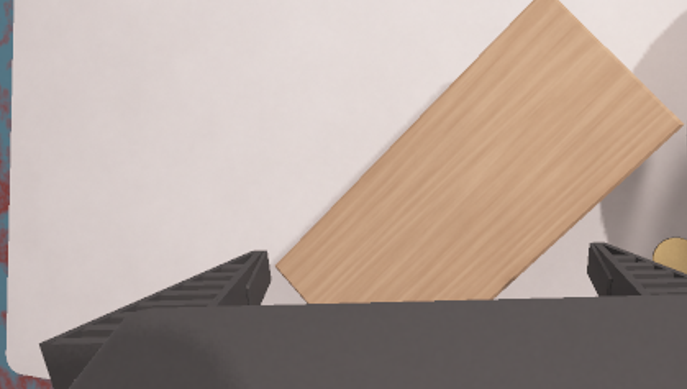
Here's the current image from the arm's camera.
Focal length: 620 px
what's the real distance the surface at (136, 146) to the coin at (677, 255)
I need it in cm. Roughly is fine.
Answer: 26 centimeters
what's the real distance the block at (487, 171) to the surface at (618, 45)
I need it in cm. Roughly is fine.
Answer: 10 centimeters
what's the real distance the surface at (341, 209) to the surface at (458, 128)
I need it in cm. Roughly is fine.
Answer: 5 centimeters
what's the real distance the surface at (127, 100) to the surface at (533, 183)
I need it in cm. Roughly is fine.
Answer: 22 centimeters
15 centimeters: is the surface at (127, 100) farther than that from the camera? Yes or no?
Answer: yes
